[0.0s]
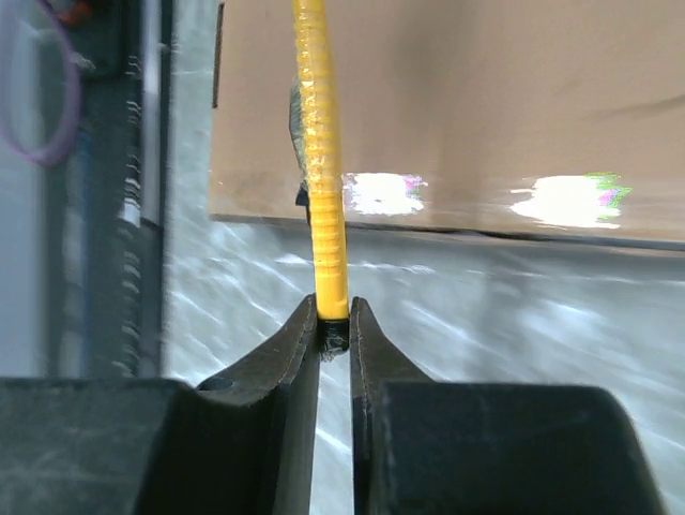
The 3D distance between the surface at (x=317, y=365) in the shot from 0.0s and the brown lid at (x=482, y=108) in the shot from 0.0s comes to 13.5cm.
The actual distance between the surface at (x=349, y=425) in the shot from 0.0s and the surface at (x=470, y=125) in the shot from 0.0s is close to 20.1cm.
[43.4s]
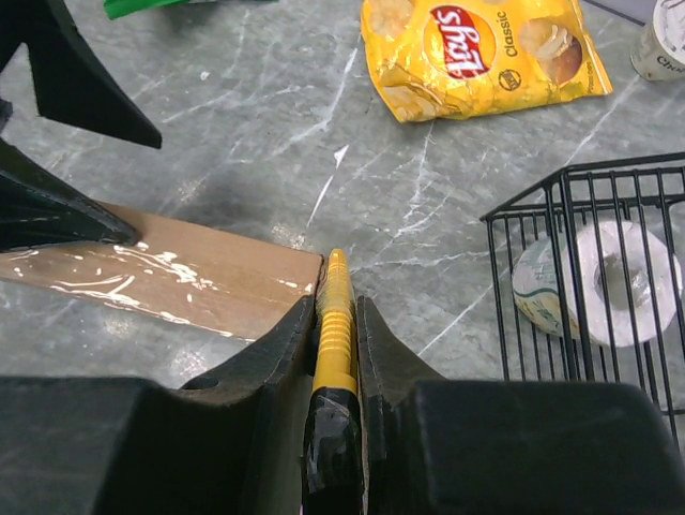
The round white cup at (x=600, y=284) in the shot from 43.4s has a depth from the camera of 33.0cm.
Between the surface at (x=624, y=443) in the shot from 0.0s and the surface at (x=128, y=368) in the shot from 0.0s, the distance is 39.3cm.
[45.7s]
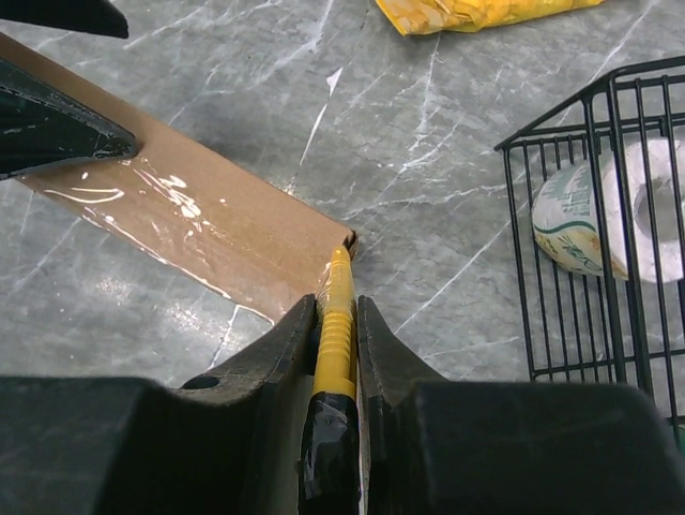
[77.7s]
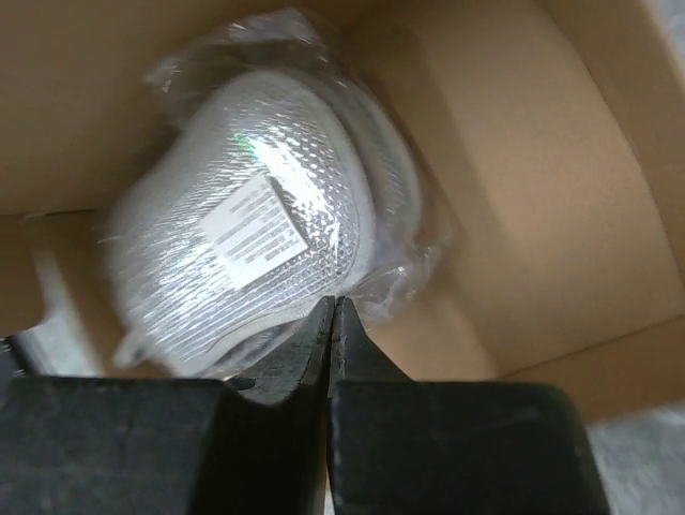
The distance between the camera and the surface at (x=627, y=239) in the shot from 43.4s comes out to 33.4cm.
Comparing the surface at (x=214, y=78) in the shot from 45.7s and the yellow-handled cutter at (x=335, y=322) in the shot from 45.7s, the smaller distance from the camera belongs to the yellow-handled cutter at (x=335, y=322) in the shot from 45.7s.
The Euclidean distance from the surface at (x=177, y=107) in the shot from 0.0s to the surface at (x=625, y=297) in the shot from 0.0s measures 33.4cm.
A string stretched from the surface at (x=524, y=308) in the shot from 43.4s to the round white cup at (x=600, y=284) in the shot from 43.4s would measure 8.5cm.
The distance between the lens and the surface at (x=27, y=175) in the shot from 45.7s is 20.2cm.
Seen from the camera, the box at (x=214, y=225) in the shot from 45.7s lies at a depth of 20.8cm.
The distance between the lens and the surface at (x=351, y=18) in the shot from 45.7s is 39.4cm.
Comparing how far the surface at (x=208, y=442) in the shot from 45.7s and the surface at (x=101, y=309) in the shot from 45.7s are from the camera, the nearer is the surface at (x=208, y=442) in the shot from 45.7s.
